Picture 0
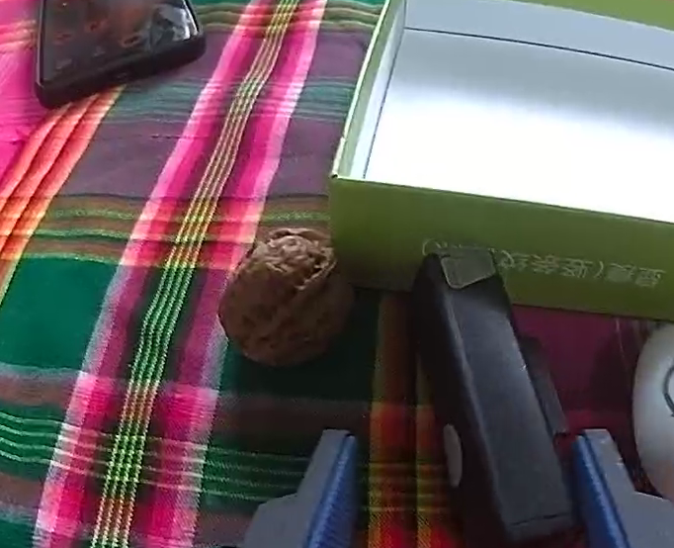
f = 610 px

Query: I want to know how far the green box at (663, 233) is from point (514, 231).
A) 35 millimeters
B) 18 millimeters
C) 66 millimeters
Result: A
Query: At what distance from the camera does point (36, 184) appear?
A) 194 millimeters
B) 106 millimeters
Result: A
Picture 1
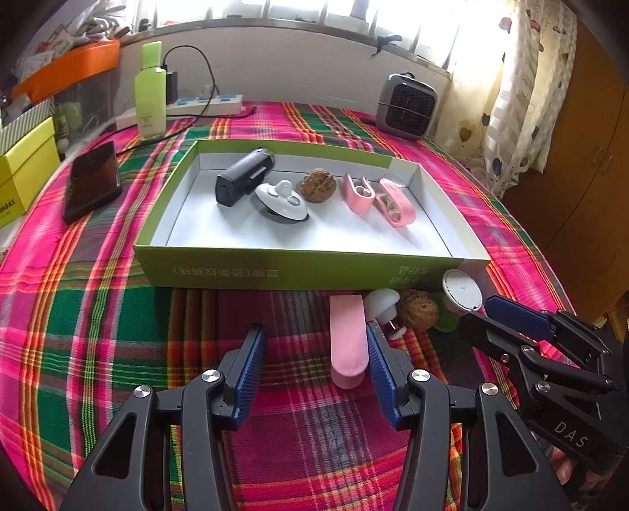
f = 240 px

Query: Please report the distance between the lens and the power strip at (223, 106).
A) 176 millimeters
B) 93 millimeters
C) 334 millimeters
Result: C
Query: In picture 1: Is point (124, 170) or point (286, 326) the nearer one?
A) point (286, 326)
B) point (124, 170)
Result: A
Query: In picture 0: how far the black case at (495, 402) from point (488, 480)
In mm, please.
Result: 15 millimeters
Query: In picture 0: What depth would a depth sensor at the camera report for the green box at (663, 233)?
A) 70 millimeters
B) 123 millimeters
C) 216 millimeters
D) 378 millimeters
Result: B
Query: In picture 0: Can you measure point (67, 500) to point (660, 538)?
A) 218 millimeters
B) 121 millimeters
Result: B
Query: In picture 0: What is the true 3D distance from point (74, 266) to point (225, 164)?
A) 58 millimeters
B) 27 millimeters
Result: A
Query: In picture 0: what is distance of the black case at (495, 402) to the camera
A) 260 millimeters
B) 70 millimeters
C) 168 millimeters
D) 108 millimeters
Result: D
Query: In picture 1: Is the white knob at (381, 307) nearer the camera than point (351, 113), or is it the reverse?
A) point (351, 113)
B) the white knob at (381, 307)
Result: B
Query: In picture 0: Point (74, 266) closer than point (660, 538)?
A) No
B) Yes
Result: A
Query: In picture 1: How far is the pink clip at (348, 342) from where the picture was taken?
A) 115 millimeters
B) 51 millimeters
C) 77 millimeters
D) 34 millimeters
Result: A
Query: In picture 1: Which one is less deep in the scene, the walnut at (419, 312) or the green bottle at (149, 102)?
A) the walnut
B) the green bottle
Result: A
